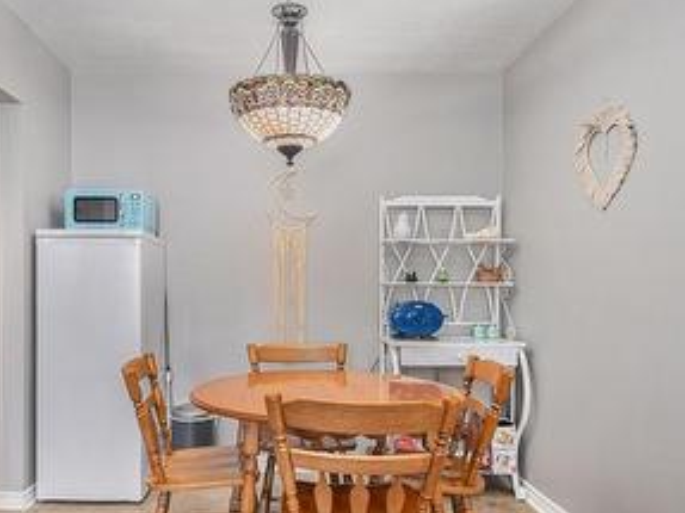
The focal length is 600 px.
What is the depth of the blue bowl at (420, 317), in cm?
346.1
